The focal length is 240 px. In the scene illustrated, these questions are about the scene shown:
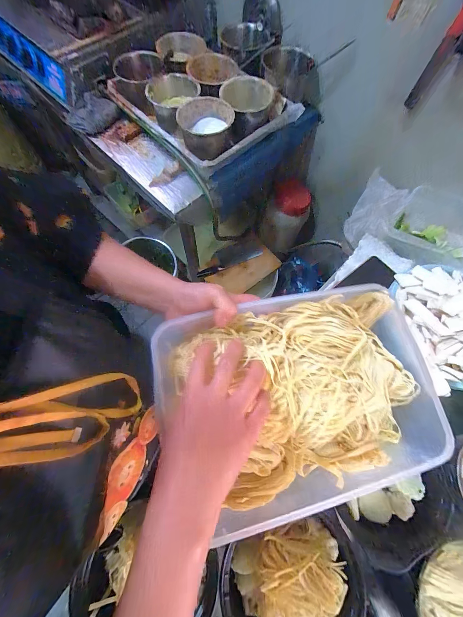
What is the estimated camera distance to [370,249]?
55.2 cm

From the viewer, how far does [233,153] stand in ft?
2.00

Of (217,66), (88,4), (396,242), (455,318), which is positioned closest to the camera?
(455,318)

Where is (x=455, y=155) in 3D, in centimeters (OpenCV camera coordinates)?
(59.0, -40.2, 63.4)

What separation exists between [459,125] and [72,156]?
1624mm

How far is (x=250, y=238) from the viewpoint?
3.638 ft

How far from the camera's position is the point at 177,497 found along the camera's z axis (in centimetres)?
17.9

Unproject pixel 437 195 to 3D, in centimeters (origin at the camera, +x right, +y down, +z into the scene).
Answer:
(59.8, -32.7, 69.7)

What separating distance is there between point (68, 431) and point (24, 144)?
1770 mm

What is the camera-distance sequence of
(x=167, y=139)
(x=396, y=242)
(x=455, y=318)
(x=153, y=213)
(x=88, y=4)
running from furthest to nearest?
(x=153, y=213), (x=88, y=4), (x=167, y=139), (x=396, y=242), (x=455, y=318)

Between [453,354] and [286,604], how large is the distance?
413 mm

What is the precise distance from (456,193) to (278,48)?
2.208 feet

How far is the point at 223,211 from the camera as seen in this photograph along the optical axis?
79.1cm

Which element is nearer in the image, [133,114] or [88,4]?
[133,114]

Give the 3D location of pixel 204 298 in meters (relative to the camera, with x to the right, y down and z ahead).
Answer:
(-0.030, -0.011, 0.273)

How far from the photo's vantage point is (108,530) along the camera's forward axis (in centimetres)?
25.9

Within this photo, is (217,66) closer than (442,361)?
No

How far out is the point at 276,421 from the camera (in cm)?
25.4

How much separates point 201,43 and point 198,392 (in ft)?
2.84

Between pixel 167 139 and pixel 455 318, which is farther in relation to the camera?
pixel 167 139

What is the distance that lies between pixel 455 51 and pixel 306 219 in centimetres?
54.9

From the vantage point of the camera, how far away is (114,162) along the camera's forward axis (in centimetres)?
67.2

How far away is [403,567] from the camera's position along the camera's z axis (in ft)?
1.04
